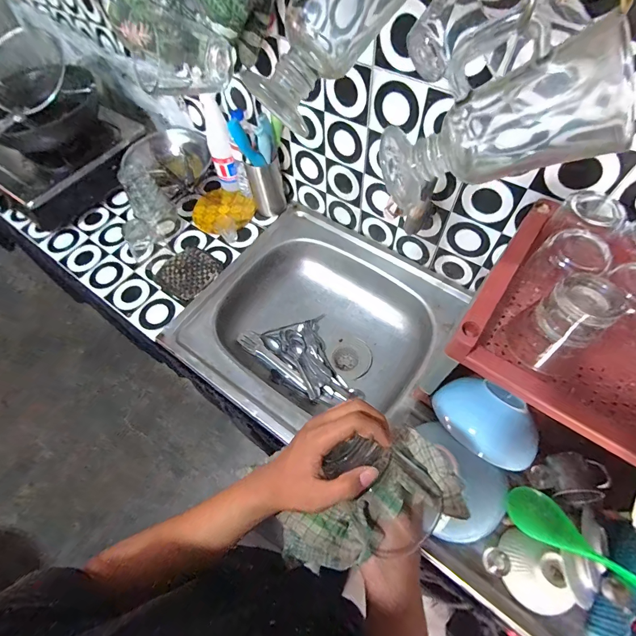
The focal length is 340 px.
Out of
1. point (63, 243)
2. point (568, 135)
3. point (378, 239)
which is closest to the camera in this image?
point (568, 135)

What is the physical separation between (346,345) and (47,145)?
0.94 metres

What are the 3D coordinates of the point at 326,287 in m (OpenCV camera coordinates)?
(0.024, -0.084, 0.940)

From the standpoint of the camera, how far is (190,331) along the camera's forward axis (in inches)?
31.06

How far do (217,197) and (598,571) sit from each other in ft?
3.66

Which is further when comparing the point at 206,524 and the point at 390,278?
the point at 390,278

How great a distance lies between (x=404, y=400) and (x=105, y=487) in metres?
1.49

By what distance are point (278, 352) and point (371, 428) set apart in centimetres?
58.2

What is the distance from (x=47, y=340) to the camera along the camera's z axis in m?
1.87

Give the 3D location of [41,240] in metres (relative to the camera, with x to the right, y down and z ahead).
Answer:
(-0.792, -0.223, 0.981)

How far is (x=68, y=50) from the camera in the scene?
1.14 meters

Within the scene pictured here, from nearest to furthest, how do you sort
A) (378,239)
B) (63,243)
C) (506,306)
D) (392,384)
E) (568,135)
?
(568,135) < (506,306) < (392,384) < (378,239) < (63,243)

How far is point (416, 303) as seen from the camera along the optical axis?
83.5 cm

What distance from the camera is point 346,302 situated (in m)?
0.93

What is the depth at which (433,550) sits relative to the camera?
1.870 ft

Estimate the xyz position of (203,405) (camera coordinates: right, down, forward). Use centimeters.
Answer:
(-54.9, 41.8, 164.1)

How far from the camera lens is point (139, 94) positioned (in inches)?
43.36

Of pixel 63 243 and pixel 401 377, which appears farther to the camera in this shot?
pixel 63 243

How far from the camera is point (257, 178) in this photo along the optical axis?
0.87 m

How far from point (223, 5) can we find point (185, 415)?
1.53 m

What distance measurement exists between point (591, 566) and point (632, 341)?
325 millimetres

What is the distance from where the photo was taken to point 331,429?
31.4 cm

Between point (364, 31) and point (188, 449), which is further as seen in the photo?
point (188, 449)
